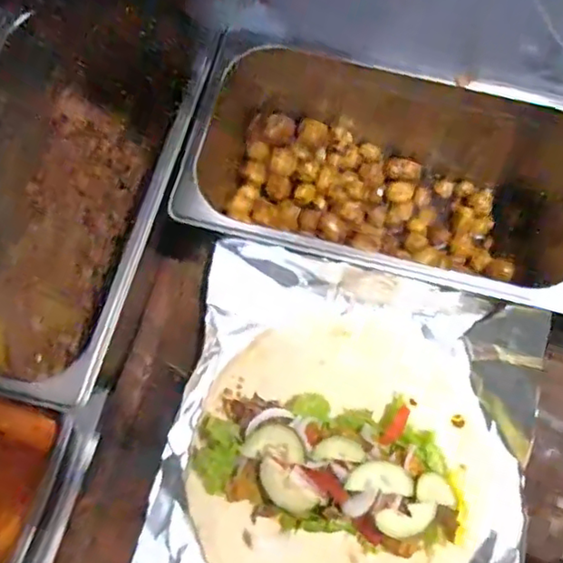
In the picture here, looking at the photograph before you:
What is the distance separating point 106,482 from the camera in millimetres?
487

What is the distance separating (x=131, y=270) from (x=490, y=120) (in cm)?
35.8

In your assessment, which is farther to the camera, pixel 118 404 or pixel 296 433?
pixel 118 404

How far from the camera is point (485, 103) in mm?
556

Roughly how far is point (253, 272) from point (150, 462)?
0.18 meters

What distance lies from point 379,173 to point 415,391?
8.31 inches

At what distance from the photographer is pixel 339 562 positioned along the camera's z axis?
1.509 ft

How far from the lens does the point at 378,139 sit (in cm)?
57.0

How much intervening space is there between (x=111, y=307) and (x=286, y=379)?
16.2 centimetres

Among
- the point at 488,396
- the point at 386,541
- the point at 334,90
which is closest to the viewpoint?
the point at 386,541

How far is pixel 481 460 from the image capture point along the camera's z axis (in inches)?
18.91

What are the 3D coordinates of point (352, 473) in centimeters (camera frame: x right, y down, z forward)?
(5.2, 14.2, 43.6)

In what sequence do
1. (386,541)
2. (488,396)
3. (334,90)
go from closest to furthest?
1. (386,541)
2. (488,396)
3. (334,90)

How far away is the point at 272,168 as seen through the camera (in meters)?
0.57

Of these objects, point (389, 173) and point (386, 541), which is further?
point (389, 173)

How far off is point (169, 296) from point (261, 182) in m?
0.14

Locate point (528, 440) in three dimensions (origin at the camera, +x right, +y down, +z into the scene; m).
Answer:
(0.202, 0.130, 0.478)

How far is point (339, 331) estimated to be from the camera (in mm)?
528

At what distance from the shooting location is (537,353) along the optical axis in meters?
0.48

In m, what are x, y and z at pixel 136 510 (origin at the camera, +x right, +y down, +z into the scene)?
(-0.115, 0.182, 0.475)

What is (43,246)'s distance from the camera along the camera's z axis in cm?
53.4

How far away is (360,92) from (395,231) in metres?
0.13
